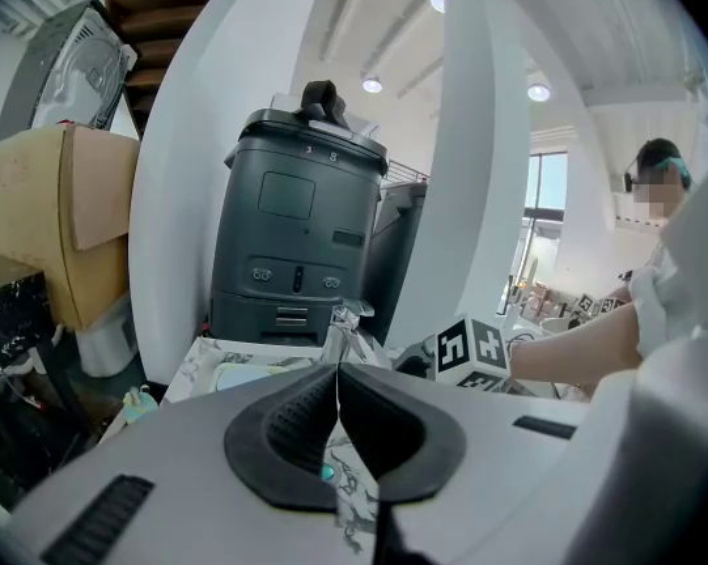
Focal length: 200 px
Straight-line distance, the surface at x=221, y=288 to the surface at x=407, y=160: 665.9 centimeters.
Along the camera's viewing axis, the surface at x=221, y=288 is 54.8 centimeters out.
From where the picture was taken, the surface at x=228, y=160 is about 51.4 centimeters away.
Looking at the surface at x=407, y=160 and the surface at x=220, y=356, the camera sits closer to the surface at x=220, y=356.
Taking depth into account, the surface at x=440, y=275 and the surface at x=467, y=292 are 9.4 centimeters apart.
The estimated distance from the surface at x=228, y=160 to the surface at x=220, y=356 is 62.4 centimeters.
Out of the surface at x=440, y=275 and the surface at x=265, y=373, closest to the camera is the surface at x=265, y=373.
